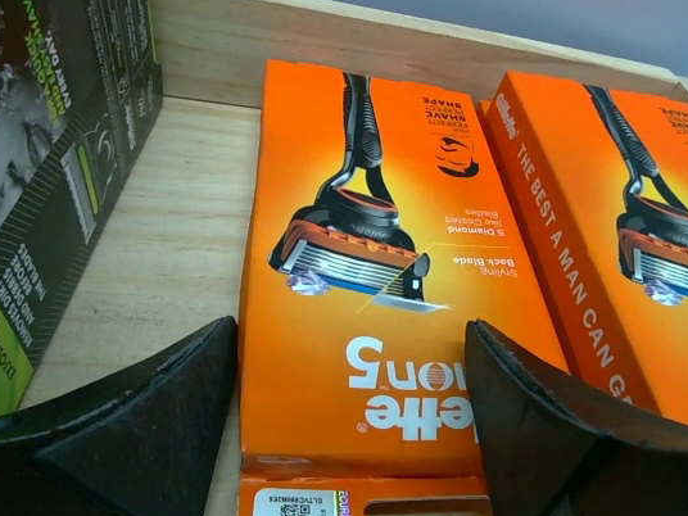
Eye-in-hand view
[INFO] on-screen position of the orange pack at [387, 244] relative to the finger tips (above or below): above
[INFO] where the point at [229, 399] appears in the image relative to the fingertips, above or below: below
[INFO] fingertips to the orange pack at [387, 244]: 1.2 inches
